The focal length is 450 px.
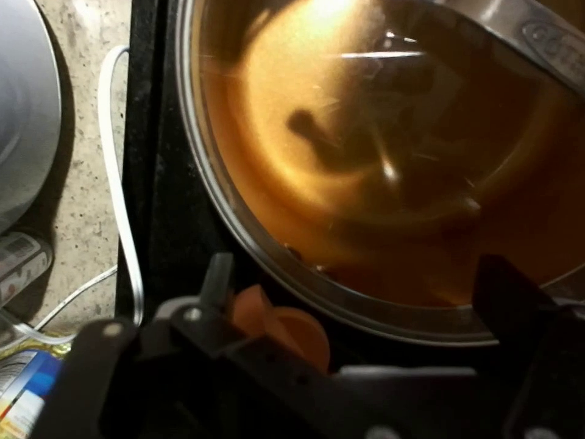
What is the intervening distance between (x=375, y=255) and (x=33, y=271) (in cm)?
26.8

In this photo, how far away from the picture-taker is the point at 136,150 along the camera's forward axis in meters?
0.31

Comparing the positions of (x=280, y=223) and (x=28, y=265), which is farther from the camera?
(x=28, y=265)

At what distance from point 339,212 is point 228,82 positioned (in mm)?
115

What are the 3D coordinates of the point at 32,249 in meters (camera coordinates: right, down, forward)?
(-0.211, 0.024, 0.353)

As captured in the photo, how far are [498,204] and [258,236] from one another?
196 millimetres

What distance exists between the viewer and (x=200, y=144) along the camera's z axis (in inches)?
6.62

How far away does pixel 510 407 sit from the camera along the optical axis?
0.08 metres

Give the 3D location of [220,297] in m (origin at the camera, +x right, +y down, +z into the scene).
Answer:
(-0.020, 0.022, 0.126)

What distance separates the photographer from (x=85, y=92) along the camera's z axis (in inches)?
13.45

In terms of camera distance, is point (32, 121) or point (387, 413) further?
point (32, 121)

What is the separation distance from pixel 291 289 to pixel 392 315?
5.1cm

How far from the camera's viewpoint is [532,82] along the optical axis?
0.30m

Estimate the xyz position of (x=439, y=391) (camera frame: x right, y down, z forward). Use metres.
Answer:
(0.030, 0.035, 0.093)

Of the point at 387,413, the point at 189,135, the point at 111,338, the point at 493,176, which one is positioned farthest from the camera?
the point at 493,176

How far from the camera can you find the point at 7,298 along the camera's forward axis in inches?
12.52

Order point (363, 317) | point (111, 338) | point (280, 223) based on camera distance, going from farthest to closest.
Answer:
point (280, 223) → point (363, 317) → point (111, 338)

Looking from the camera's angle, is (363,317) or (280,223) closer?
(363,317)

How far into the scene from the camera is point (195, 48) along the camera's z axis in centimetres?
15.9

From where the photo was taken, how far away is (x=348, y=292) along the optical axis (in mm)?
205

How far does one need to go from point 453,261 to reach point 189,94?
0.20 m

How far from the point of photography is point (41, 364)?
1.215ft

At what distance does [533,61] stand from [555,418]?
8.7 cm
